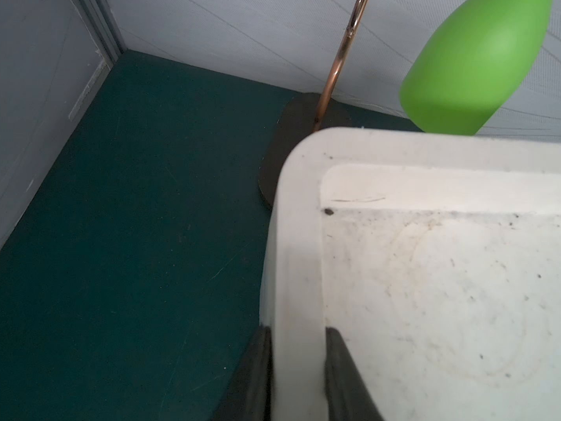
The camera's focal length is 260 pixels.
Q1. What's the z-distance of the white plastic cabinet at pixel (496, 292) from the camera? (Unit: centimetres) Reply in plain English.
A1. Its depth is about 11.0 centimetres.

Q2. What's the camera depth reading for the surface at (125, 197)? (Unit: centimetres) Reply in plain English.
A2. 36.8 centimetres, roughly.

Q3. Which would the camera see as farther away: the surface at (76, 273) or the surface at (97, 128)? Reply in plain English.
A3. The surface at (97, 128) is further away.

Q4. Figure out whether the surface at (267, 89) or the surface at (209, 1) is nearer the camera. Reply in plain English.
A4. Going with the surface at (209, 1).

